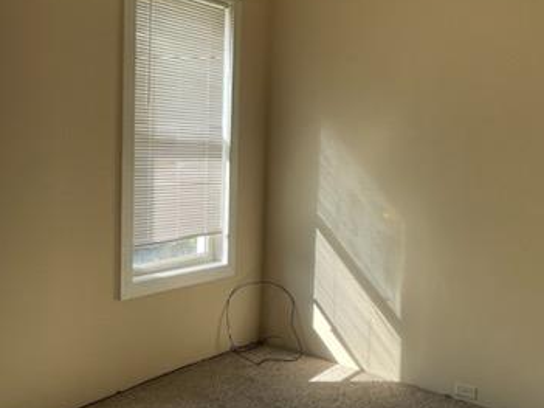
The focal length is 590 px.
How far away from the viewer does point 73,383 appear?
3016 mm

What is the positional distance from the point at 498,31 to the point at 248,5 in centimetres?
156

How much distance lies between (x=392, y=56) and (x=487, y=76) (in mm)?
562

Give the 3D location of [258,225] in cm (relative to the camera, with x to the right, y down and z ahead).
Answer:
(-11, 15, 420)

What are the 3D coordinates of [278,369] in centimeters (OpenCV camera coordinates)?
(3, 104, 379)

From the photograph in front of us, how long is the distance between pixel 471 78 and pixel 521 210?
747 millimetres

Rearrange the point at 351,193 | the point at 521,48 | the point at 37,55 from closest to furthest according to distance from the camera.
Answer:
the point at 37,55 → the point at 521,48 → the point at 351,193

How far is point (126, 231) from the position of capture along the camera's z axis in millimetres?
3176

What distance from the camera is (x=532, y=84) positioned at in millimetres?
3126

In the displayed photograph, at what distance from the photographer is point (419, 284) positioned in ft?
11.6

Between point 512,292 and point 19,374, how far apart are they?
2.52m

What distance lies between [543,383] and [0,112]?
2.98m

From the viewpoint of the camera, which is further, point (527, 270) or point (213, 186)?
point (213, 186)

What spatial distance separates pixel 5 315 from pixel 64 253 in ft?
1.32

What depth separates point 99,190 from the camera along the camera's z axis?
304 cm

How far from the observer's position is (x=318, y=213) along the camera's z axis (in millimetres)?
3956

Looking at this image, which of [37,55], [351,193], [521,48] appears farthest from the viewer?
[351,193]

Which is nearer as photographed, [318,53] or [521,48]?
[521,48]

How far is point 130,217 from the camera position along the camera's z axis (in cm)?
320

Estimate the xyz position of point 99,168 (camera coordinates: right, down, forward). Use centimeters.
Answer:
(-90, -19, 302)

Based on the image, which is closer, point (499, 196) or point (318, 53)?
point (499, 196)

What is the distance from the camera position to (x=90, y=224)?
9.87ft

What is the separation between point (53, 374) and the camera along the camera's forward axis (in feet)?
9.54
